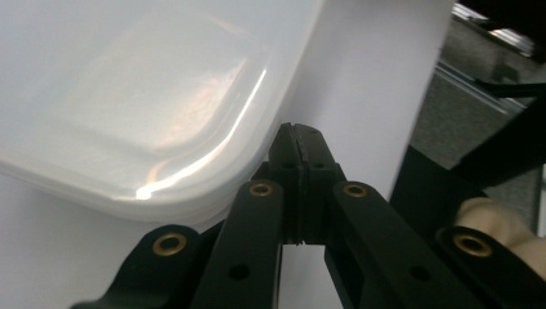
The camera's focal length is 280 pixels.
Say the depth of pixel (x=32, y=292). Approx. 4.1 inches
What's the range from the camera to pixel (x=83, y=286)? Approx. 4.2 inches
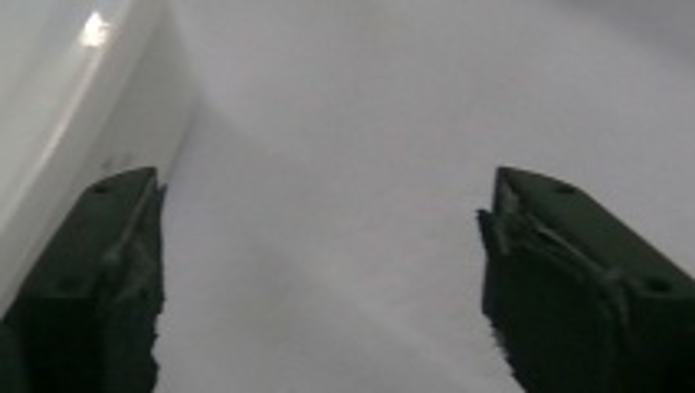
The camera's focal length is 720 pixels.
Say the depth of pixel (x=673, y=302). Approx. 2.9 inches
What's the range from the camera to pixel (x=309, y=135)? Approx. 7.2 inches
